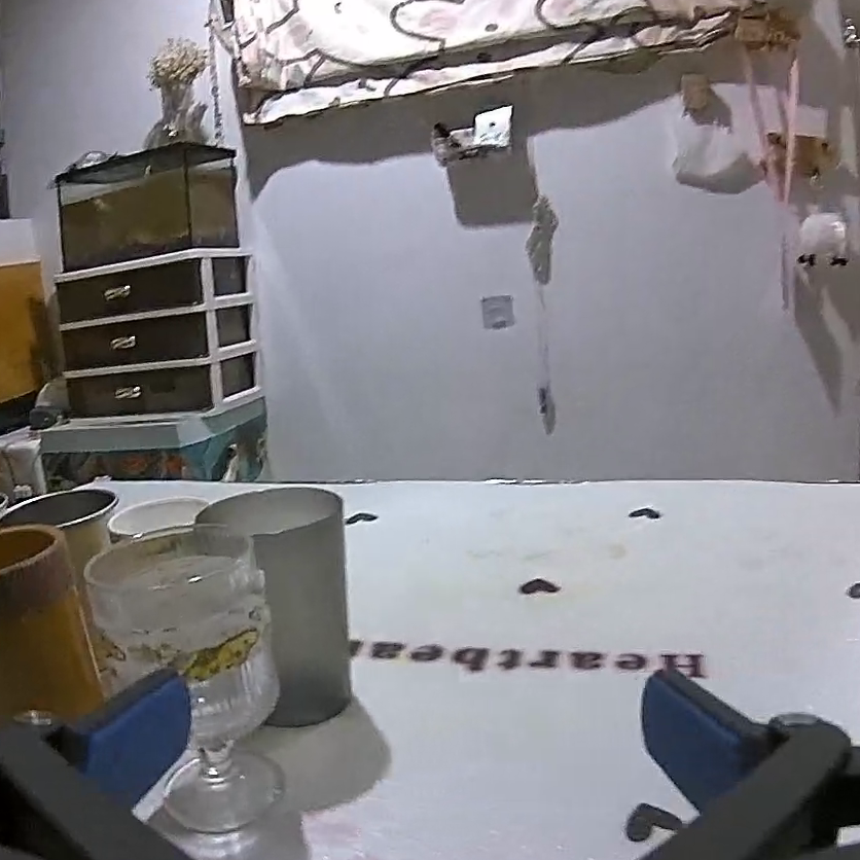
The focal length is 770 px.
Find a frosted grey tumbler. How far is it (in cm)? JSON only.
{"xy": [306, 617], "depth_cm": 37.1}
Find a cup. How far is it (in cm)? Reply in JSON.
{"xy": [8, 603], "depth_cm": 30.1}
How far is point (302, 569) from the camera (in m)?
0.362
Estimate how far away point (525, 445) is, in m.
1.377
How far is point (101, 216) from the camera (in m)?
1.271
